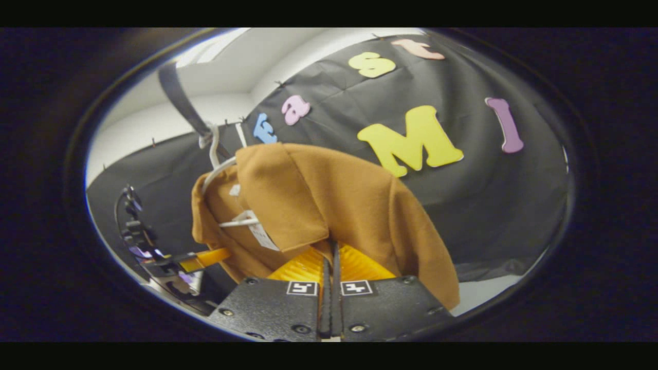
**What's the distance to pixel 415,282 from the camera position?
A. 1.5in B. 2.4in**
B.

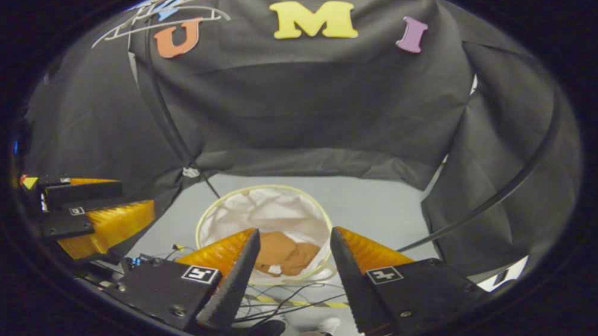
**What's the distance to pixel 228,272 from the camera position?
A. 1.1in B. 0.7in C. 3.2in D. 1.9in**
C.

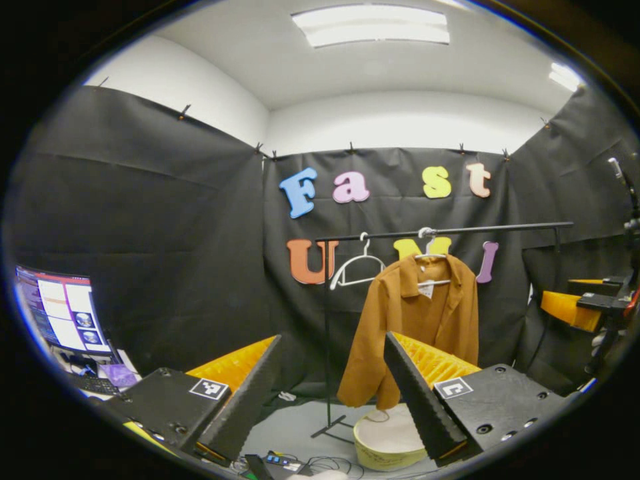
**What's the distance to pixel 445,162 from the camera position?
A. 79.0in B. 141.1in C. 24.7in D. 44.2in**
D.

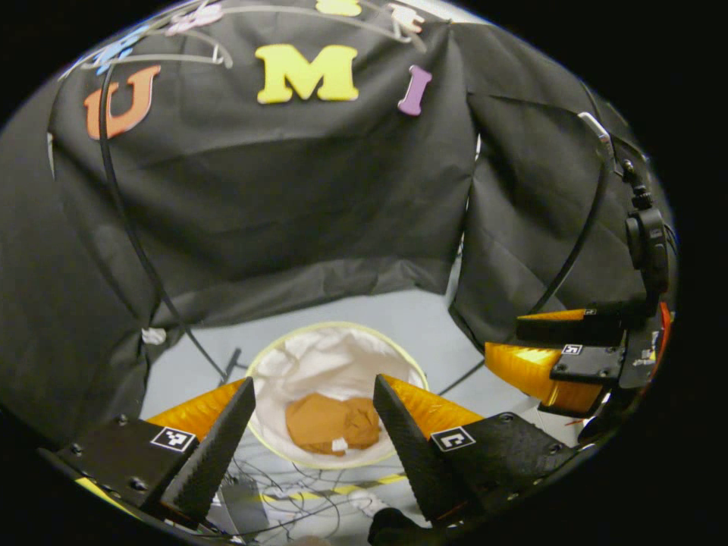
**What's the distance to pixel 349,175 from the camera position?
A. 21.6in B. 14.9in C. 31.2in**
C.

